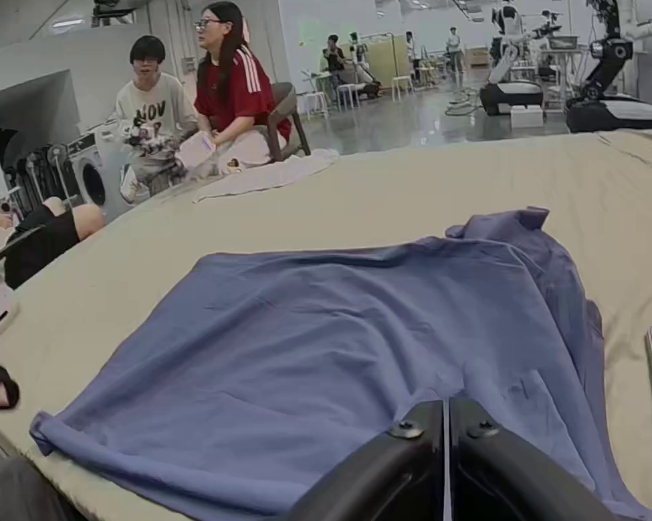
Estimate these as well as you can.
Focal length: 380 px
- Quick one: depth of point (636, 444)?
A) 116 mm B) 333 mm C) 197 mm
- C
- How far from point (636, 444) is point (613, 439)?
A) 9 mm B) 20 mm C) 4 mm D) 42 mm
- B
- Do you think point (133, 393) or point (650, 298) is closer to the camera?
A) point (133, 393) B) point (650, 298)
- B
- what is distance of point (649, 455) to the camera
A) 184 mm B) 106 mm
- A
- I'd like the distance from the camera to point (408, 385).
A) 103 mm B) 341 mm C) 187 mm
- B
